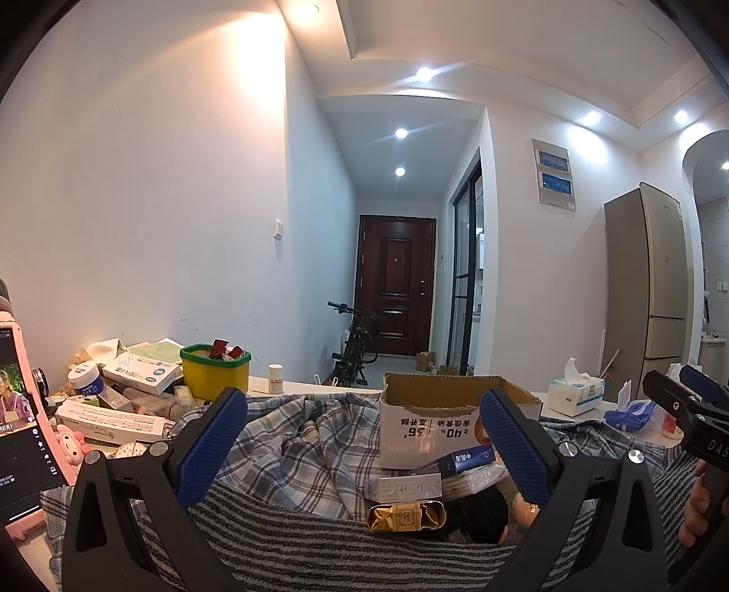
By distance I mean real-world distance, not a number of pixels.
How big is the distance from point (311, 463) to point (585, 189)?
7.413ft

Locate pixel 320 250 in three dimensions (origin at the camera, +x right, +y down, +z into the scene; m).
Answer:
(-0.367, -0.481, 2.297)

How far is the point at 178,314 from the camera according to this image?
726 millimetres

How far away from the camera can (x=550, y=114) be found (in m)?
1.411

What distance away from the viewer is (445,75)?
1.353m

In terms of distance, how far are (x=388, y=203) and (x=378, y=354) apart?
2.352m

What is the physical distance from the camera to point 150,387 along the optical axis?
34.9cm

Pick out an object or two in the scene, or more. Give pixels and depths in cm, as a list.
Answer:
- gold packet (406, 517): 15.4 cm
- white box (403, 486): 19.6 cm
- open cardboard box (428, 410): 30.9 cm
- yellow tub (215, 371): 44.1 cm
- white bottle (276, 379): 56.2 cm
- plaid cloth (301, 446): 32.4 cm

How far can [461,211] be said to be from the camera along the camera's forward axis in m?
2.866

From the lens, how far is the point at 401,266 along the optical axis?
4.238m

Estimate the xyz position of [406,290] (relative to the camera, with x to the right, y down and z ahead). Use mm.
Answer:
(638, -264, 4242)

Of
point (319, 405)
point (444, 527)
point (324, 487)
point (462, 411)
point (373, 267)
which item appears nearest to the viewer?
point (444, 527)

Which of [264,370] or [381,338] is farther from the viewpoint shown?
[381,338]

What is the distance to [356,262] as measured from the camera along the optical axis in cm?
429.7

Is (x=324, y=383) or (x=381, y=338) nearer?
(x=324, y=383)

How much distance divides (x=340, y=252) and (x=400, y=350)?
6.309ft

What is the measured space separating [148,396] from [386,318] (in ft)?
13.133

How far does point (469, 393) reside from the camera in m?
0.425
